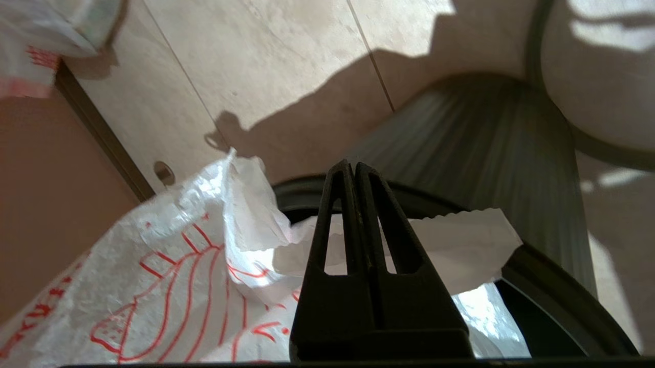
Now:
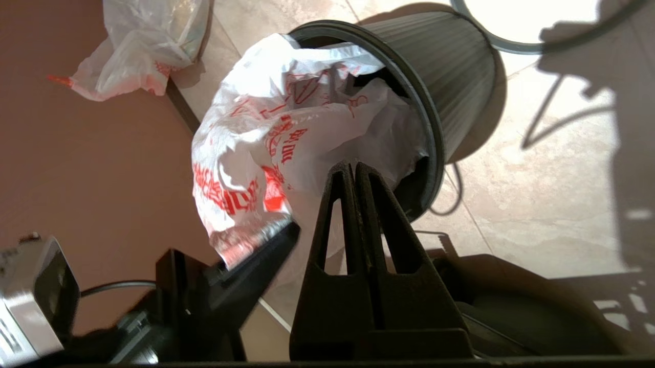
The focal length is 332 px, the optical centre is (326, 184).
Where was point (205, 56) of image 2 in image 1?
[120, 45]
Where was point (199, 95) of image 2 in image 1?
[110, 95]
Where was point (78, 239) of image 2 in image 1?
out of view
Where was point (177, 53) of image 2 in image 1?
[70, 37]
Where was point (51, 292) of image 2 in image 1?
moved
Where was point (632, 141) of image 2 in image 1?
out of view
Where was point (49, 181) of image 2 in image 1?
out of view
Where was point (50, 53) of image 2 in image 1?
out of view
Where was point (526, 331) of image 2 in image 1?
out of view
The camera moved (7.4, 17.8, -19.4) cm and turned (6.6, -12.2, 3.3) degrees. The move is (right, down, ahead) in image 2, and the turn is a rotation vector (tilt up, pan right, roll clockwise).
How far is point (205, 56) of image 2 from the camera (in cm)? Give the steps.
Same point in image 1: (120, 45)
Lens distortion: small
Without the rotation = (120, 45) rotated by (-6.6, 12.2, -3.3) degrees = (208, 108)
Disparity in y = 108 - 56 = 52 px
Pixels from centre = 108 - 184 = -76 px
Depth = (focal length * move down - pixels from centre * move ahead) / disparity = (332 * 17.8 - (-76) * (-19.4)) / 52 = (5909.6 - 1474.4) / 52 = 4435.2 / 52 = 85.3 cm
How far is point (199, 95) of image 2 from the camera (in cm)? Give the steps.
Same point in image 1: (110, 95)
Lens distortion: small
Without the rotation = (110, 95) rotated by (-6.6, 12.2, -3.3) degrees = (200, 151)
Disparity in y = 151 - 95 = 56 px
Pixels from centre = 151 - 184 = -33 px
Depth = (focal length * move down - pixels from centre * move ahead) / disparity = (332 * 17.8 - (-33) * (-19.4)) / 56 = (5909.6 - 640.2) / 56 = 5269.4 / 56 = 94.1 cm
